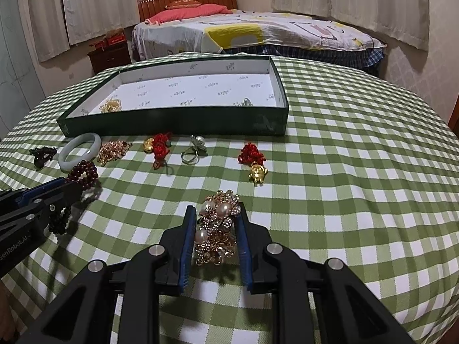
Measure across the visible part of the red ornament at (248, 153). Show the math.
Physical size ≈ 2.2 cm
Edge pixels: (241, 150), (263, 161)
Size in the image = √((263 − 241)² + (161 − 150)²) = 25 px
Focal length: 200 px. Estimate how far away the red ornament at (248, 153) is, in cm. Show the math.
Depth = focal length × physical size ÷ size in the image = 200 × 2.2 ÷ 25 = 17.6 cm
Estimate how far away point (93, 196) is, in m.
0.172
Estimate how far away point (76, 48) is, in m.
1.757
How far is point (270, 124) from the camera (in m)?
0.201
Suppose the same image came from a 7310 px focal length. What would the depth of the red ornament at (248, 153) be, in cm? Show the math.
Depth = focal length × physical size ÷ size in the image = 7310 × 2.2 ÷ 25 = 643.3 cm
